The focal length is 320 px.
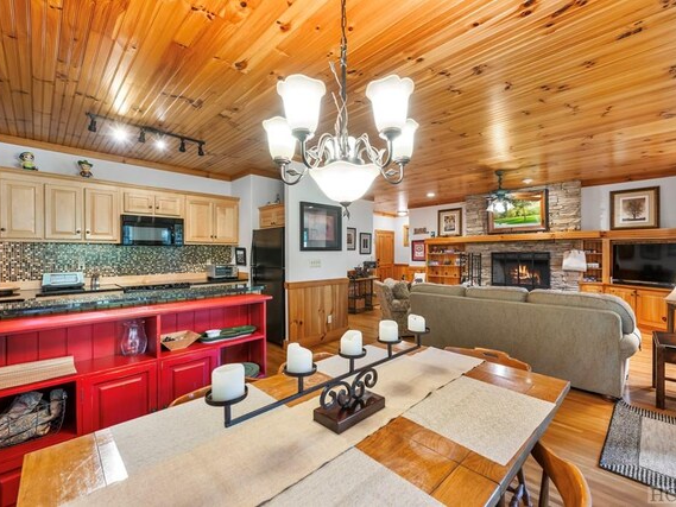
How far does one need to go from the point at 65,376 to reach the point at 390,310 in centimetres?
392

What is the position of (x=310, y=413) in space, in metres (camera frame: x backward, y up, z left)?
(-1.20, -0.61, 0.10)

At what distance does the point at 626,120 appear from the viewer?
2914 mm

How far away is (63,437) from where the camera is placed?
1.70 meters

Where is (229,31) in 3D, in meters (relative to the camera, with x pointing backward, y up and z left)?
(-1.74, 1.21, 0.59)

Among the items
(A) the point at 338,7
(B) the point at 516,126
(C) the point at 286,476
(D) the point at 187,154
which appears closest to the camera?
(C) the point at 286,476

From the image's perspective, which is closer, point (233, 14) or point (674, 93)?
point (233, 14)

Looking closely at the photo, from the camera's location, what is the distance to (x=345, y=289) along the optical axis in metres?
4.93

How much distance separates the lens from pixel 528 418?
45.5 inches

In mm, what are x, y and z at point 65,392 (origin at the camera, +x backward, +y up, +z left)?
(-1774, -764, 1490)

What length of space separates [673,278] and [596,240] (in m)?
1.14

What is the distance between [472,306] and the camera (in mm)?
3386

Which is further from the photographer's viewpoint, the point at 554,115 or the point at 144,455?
the point at 554,115

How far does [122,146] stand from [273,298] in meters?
2.60

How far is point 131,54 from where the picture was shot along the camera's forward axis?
6.44 ft

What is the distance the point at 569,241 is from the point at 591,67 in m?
4.62

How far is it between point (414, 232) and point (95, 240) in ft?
22.1

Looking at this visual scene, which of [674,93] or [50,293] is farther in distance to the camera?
[50,293]

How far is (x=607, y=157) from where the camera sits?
415cm

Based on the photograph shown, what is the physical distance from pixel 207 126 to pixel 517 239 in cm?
562

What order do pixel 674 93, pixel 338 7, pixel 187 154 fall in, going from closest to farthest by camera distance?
1. pixel 338 7
2. pixel 674 93
3. pixel 187 154

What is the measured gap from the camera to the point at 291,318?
4283 mm

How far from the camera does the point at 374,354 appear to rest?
1864 millimetres
